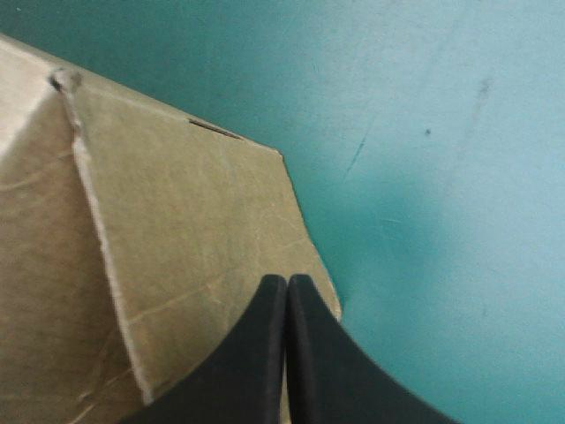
Depth reading at point <399, 138>? Report lengths in inches. Leave out the unit. Answer: 10.0
Work out how far point <533, 98> is from the camera's viewpoint. Report lengths in inches. Leave out the unit. Answer: 9.3
Tell me the distance from the viewpoint to point <370, 370>. Report lengths in inches. Leave out the unit. Answer: 3.0
How far does point <427, 93> lie from the point of view of this shot? Report lengths in inches. Leave out the unit. Answer: 9.8
Is point <469, 313> nearer than 20 inches to the camera or not? Answer yes or no. Answer: Yes.
Find the depth of point <439, 112>. Report lengths in inches. Leave out the unit. Answer: 9.8
